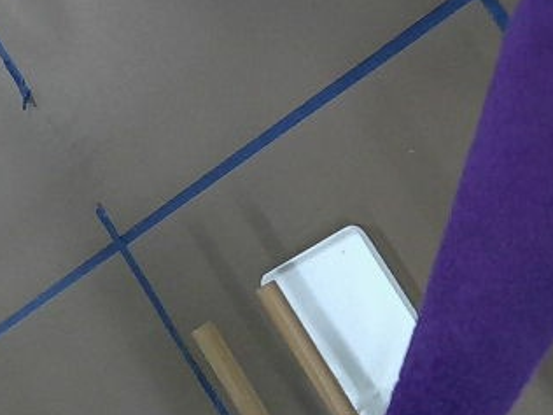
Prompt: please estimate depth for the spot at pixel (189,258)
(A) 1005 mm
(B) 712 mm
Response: (B) 712 mm

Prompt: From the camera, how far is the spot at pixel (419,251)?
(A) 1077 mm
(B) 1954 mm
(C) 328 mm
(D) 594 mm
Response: (D) 594 mm

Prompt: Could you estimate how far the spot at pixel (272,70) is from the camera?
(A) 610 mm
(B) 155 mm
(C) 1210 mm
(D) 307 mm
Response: (A) 610 mm

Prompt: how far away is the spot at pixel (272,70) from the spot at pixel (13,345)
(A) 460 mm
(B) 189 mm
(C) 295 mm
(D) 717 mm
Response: (A) 460 mm

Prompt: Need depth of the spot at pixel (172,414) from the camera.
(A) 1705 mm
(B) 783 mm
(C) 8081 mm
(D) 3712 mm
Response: (B) 783 mm

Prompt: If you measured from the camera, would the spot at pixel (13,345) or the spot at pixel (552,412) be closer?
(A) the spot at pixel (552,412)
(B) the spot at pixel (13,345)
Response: (A) the spot at pixel (552,412)

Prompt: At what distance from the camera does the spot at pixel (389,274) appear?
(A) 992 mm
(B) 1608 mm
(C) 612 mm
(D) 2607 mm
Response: (C) 612 mm

